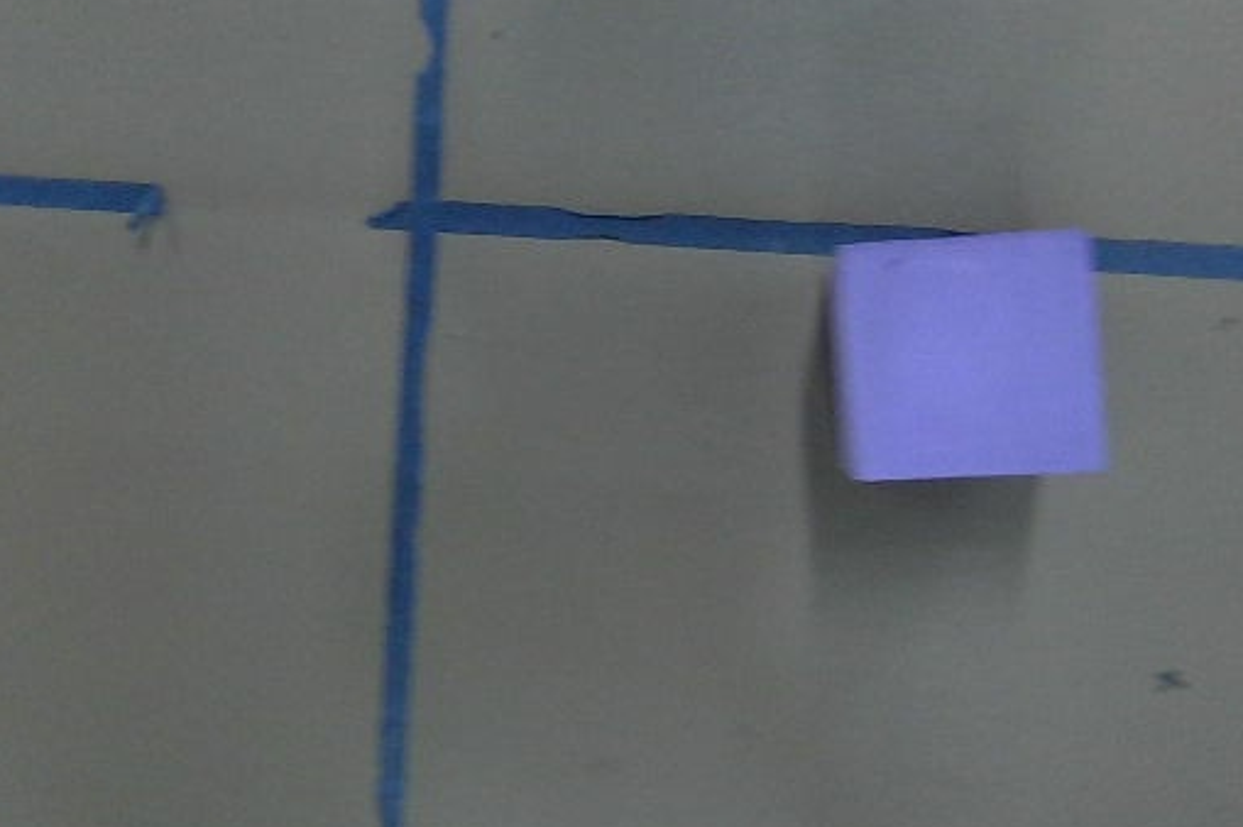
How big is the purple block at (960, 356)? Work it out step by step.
Physical size ≈ 6.3 cm
Opposite edges: (837, 364), (1098, 349)
Size in pixels = √((1098 − 837)² + (364 − 349)²) = 261 px
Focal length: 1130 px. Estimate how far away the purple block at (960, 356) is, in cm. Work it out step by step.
Distance = focal length × physical size ÷ size in pixels = 1130 × 6.3 ÷ 261 = 27.3 cm
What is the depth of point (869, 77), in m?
0.339
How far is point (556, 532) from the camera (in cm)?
36.0
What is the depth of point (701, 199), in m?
0.347
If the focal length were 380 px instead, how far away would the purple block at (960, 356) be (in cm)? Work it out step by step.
Distance = focal length × physical size ÷ size in pixels = 380 × 6.3 ÷ 261 = 9.2 cm
